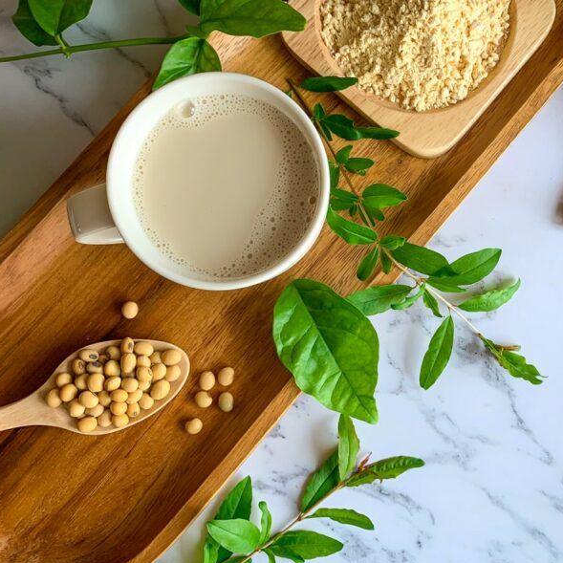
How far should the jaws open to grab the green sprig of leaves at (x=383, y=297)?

0.10 m

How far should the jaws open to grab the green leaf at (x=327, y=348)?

0.04 m

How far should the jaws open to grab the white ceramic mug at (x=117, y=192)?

0.09 m

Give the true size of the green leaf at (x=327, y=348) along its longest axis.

0.07 m

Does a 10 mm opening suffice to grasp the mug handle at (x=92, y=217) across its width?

no

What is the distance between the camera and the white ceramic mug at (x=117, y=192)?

0.48 m

